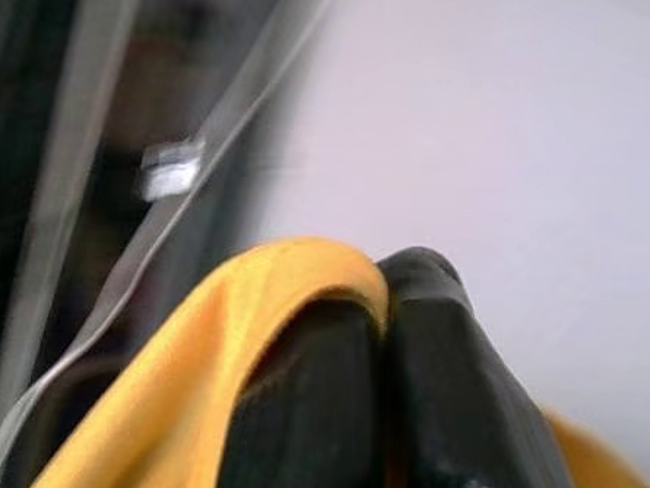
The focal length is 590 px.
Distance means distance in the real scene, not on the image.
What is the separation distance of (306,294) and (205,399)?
0.83 inches

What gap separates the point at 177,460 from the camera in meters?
0.080

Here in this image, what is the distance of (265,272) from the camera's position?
0.263 ft

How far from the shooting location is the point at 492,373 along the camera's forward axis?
6.5 centimetres

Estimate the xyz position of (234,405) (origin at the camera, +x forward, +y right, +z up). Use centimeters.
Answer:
(6.4, -1.0, -1.7)

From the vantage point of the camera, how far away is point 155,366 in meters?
0.081

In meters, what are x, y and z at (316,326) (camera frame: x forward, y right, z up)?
(0.067, -0.001, -0.009)

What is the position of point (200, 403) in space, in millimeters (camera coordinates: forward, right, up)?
(79, -17, -21)

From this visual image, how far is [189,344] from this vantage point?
0.082 meters

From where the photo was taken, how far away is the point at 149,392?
8.0 cm

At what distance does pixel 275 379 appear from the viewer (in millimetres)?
62

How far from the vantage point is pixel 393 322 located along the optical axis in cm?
7.1

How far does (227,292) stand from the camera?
8.3cm
